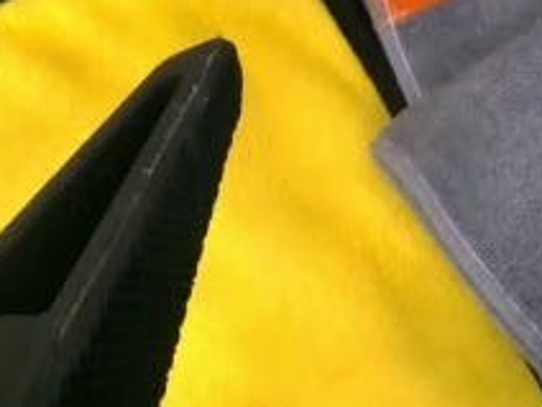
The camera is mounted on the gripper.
Q: Depth of the point at (333, 344) from the viewer in cm?
A: About 25.6 centimeters from the camera.
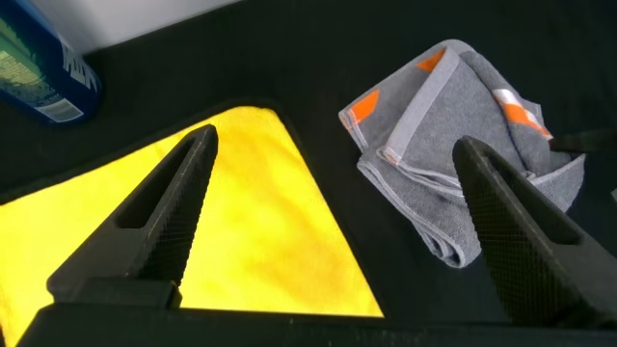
Q: Depth of the point at (426, 86) from the viewer in cm?
A: About 31.5 centimeters from the camera.
